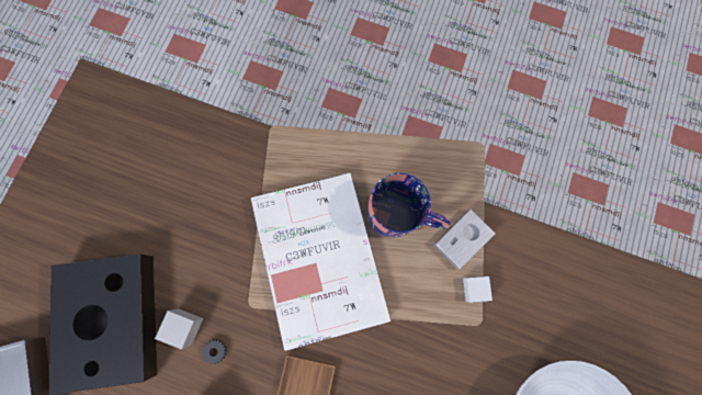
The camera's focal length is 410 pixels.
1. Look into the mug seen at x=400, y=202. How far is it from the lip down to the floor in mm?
about 69 mm
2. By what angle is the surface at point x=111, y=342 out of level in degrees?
about 0 deg
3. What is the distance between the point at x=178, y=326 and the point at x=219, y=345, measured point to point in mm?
about 56 mm
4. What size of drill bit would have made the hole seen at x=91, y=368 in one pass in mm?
about 18 mm
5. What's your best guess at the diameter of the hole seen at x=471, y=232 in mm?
about 22 mm
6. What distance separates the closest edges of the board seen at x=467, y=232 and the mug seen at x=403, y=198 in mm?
about 14 mm
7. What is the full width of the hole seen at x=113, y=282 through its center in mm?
about 23 mm
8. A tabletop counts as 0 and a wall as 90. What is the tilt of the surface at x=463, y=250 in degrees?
about 0 deg
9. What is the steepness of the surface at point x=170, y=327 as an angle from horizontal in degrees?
about 0 deg
